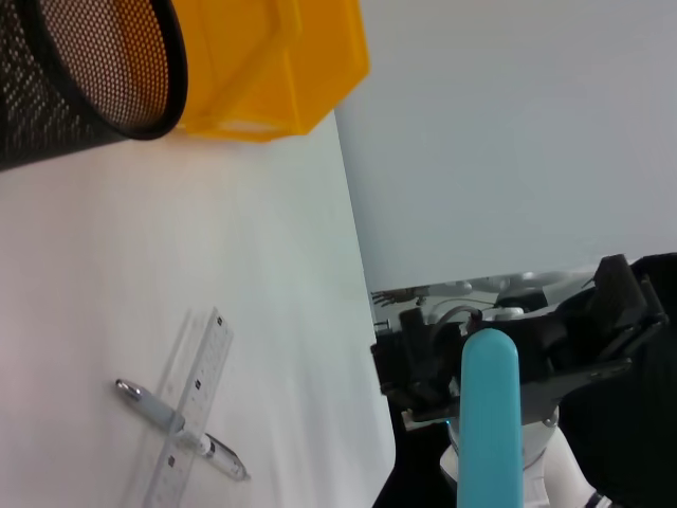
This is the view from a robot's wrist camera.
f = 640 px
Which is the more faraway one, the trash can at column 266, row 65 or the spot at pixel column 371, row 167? the spot at pixel column 371, row 167
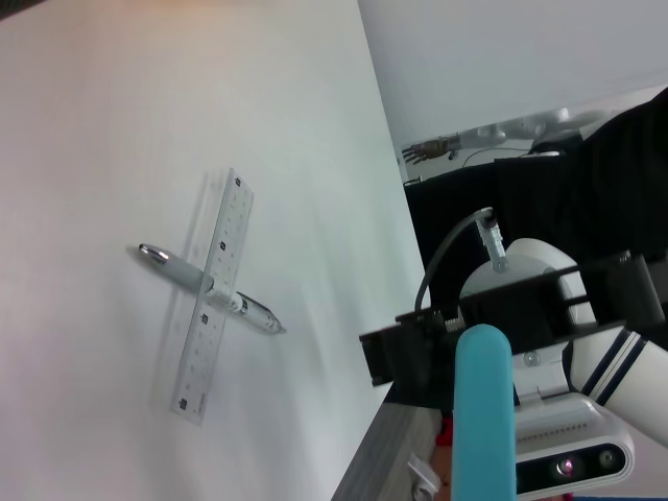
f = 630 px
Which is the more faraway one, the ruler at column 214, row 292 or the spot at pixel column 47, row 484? the ruler at column 214, row 292
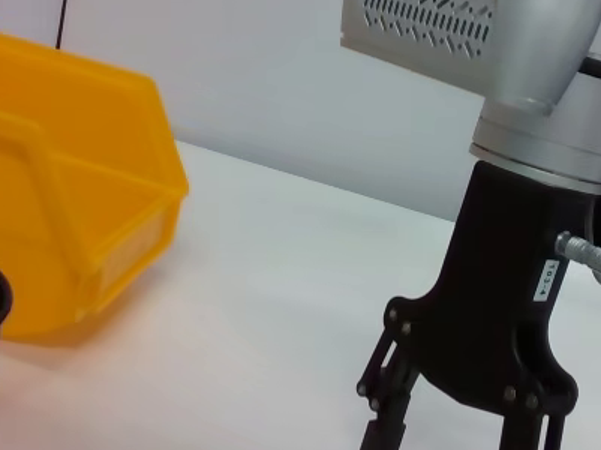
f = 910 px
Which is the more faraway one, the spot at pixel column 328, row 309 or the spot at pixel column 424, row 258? the spot at pixel column 424, row 258
